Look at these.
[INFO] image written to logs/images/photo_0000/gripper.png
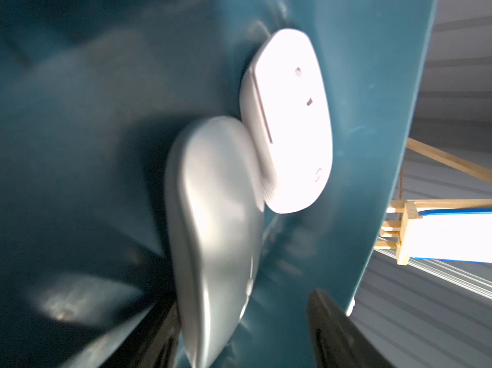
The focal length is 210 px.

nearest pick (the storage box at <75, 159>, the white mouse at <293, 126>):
storage box
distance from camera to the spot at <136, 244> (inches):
3.2
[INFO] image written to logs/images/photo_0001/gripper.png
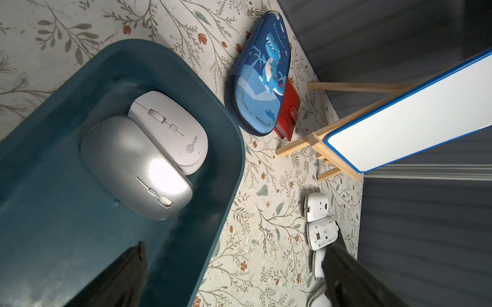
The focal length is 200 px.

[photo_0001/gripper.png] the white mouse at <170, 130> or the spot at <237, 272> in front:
white mouse at <170, 130>
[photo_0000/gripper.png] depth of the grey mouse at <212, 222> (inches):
3.0
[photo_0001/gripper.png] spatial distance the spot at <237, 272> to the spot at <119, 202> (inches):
7.9
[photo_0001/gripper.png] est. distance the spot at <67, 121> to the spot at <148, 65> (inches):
3.2
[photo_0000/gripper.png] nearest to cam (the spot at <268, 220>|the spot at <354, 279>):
spot at <354, 279>
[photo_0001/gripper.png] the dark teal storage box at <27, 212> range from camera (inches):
5.5
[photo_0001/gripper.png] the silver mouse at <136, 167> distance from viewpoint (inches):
6.5
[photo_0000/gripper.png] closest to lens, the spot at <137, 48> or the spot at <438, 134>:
spot at <137, 48>
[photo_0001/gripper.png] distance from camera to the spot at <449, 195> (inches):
28.1
